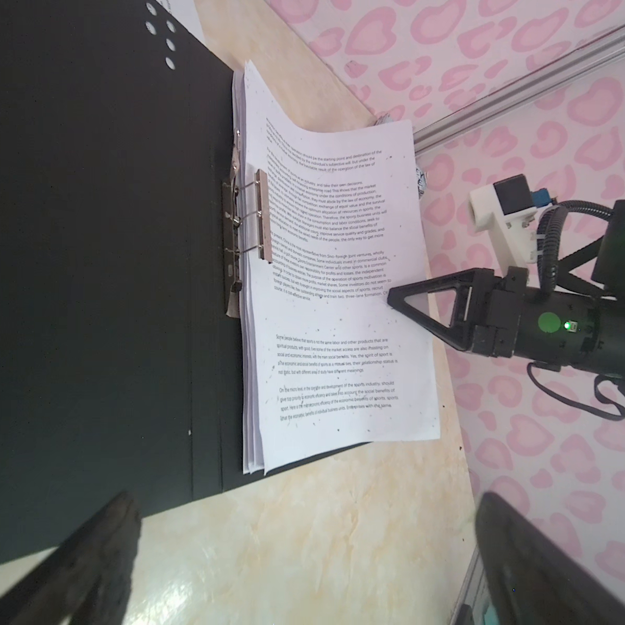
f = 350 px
Still short of the metal spine clip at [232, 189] after the jaws advance 0.3 metres straight ahead? (Y/N)
=> N.
how much left or right till im lined up with the metal spine clip
=> Left 0.052 metres.
Where is the metal spine clip vertically relative to where my hand is pointing, in the wrist camera image?
=> Up 0.046 metres.
